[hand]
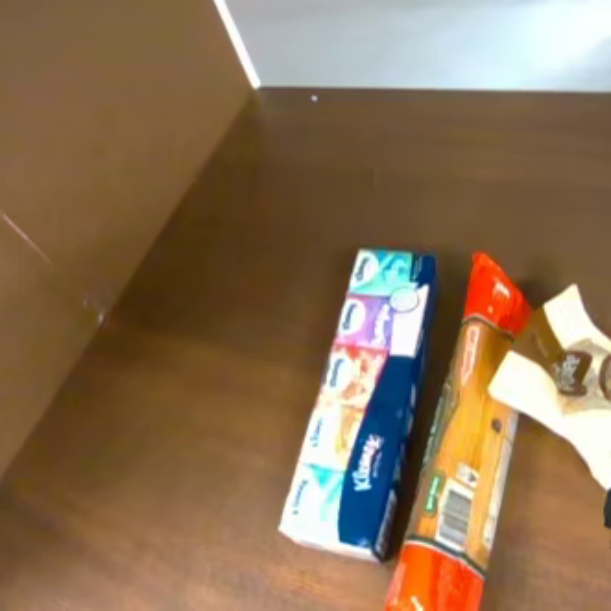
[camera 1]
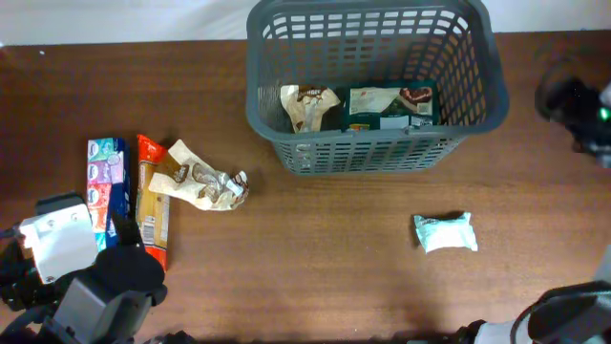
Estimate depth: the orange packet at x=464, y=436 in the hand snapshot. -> 0.444 m.
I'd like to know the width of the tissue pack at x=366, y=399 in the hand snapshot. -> 0.080 m.
